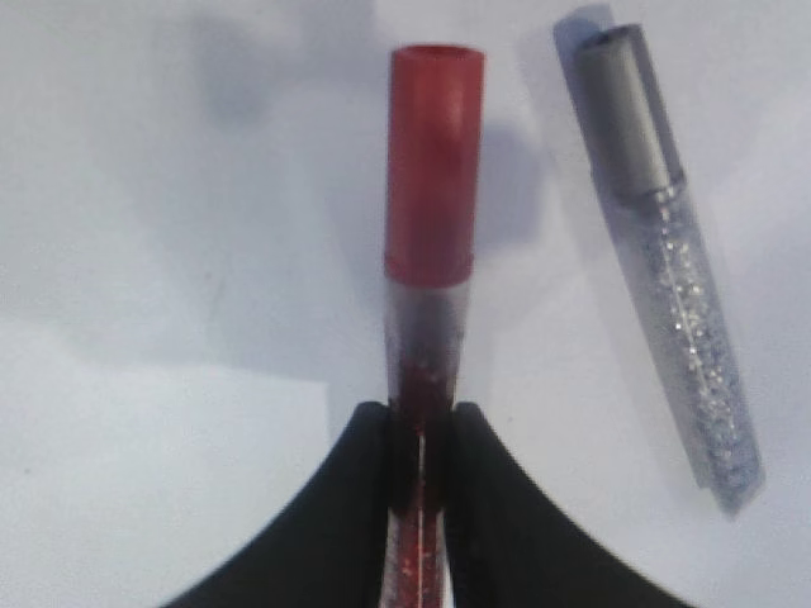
measured depth of the red glitter glue tube at pixel column 434, row 190:
9cm
the silver glitter glue tube at pixel column 665, row 242 physical width:
2cm
the silver glitter glue tube at pixel column 665, row 242 depth value:
13cm
